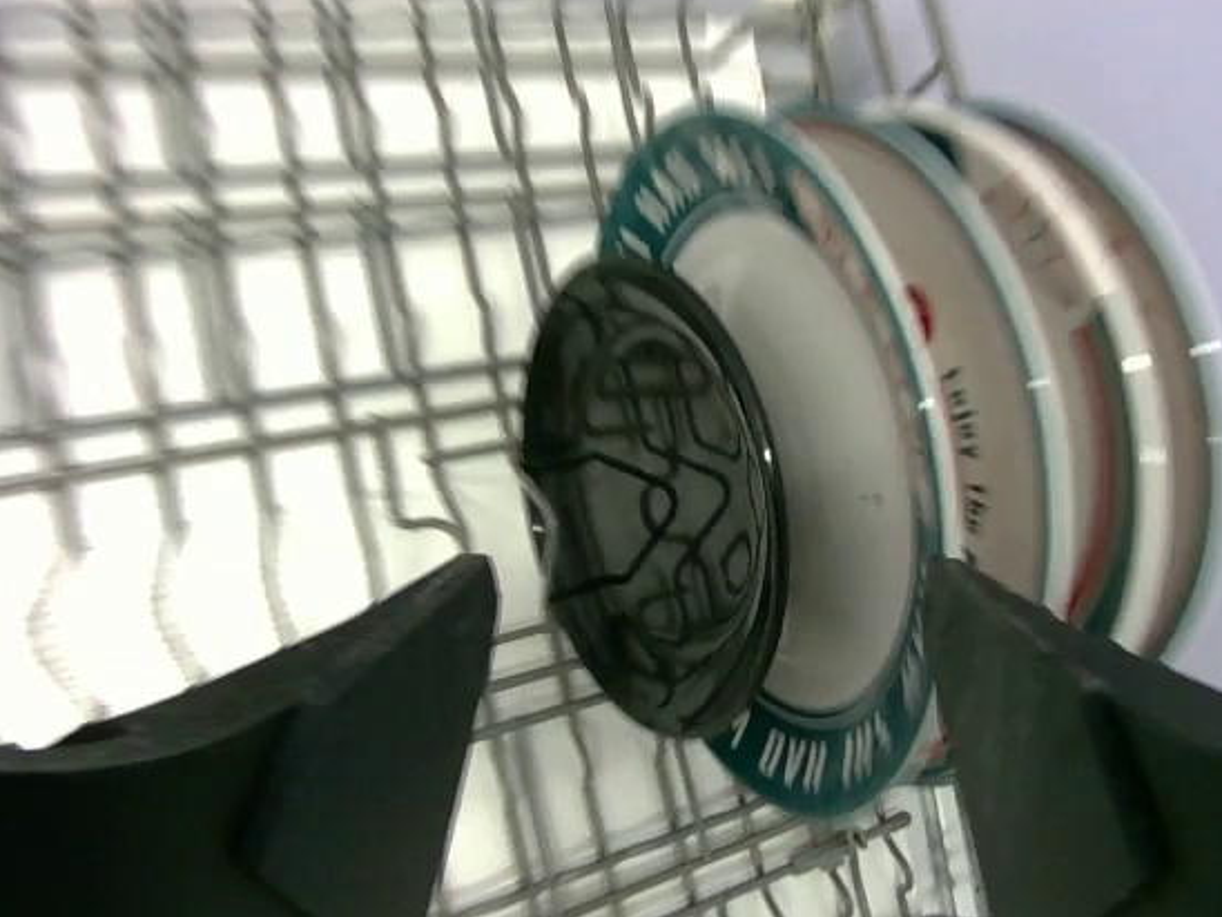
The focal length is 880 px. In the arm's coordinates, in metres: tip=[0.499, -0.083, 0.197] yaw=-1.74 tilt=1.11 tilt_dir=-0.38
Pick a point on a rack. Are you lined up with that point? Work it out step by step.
Rack: at (266, 257)
Going straight down, the gripper lands at: (516, 613)
Error right in the image: about -0.095 m
Error up in the image: about 0.125 m
Image right, in the arm's axes = (cos(yaw), sin(yaw)) = (cos(-1.74), sin(-1.74)) = (-0.168, -0.986)
Image up, in the arm's axes = (-sin(yaw), cos(yaw)) = (0.986, -0.168)
Move = error right * image right + error up * image up = -0.095 * (-0.168, -0.986) + 0.125 * (0.986, -0.168) = (0.139, 0.073) m
New position = tip + move = (0.499, -0.083) + (0.139, 0.073) = (0.638, -0.010) m
Distance to move = sqrt(0.139^2 + 0.073^2) = 0.157 m
Lined up (within 0.02 m)? 0.157 >= 0.02, so no
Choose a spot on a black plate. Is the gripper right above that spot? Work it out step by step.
Black plate: at (658, 525)
Going straight down, the gripper lands at: (516, 613)
Error right in the image: about 0.027 m
Error up in the image: about 0.023 m
Image right, in the arm's axes = (cos(yaw), sin(yaw)) = (cos(-1.74), sin(-1.74)) = (-0.168, -0.986)
Image up, in the arm's axes = (-sin(yaw), cos(yaw)) = (0.986, -0.168)
Move = error right * image right + error up * image up = 0.027 * (-0.168, -0.986) + 0.023 * (0.986, -0.168) = (0.018, -0.030) m
New position = tip + move = (0.499, -0.083) + (0.018, -0.030) = (0.517, -0.113) m
Distance to move = sqrt(0.018^2 + (-0.030)^2) = 0.035 m
Lined up (within 0.02 m)? 0.035 >= 0.02, so no
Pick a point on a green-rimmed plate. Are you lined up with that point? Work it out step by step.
Green-rimmed plate: at (835, 567)
Going straight down, the gripper lands at: (516, 613)
Error right in the image: about 0.058 m
Error up in the image: about 0.007 m
Image right, in the arm's axes = (cos(yaw), sin(yaw)) = (cos(-1.74), sin(-1.74)) = (-0.168, -0.986)
Image up, in the arm's axes = (-sin(yaw), cos(yaw)) = (0.986, -0.168)
Move = error right * image right + error up * image up = 0.058 * (-0.168, -0.986) + 0.007 * (0.986, -0.168) = (-0.003, -0.058) m
New position = tip + move = (0.499, -0.083) + (-0.003, -0.058) = (0.496, -0.141) m
Distance to move = sqrt((-0.003)^2 + (-0.058)^2) = 0.058 m
Lined up (within 0.02 m)? 0.058 >= 0.02, so no
